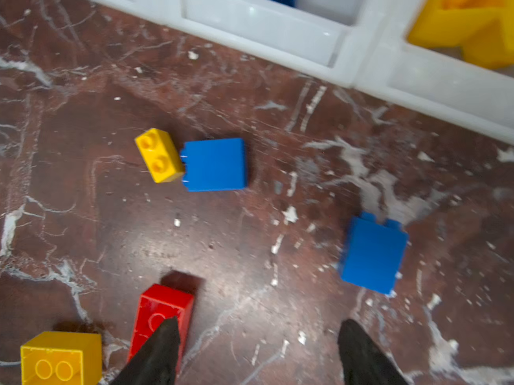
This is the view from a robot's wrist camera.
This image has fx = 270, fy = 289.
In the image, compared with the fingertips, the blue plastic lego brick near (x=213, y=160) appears higher.
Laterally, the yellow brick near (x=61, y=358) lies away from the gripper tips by 5.4 in to the left.
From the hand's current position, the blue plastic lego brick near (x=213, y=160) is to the left.
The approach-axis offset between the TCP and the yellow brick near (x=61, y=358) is 1.9 in.
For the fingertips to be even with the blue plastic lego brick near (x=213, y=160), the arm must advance 3.9 in.
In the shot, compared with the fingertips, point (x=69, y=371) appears lower.
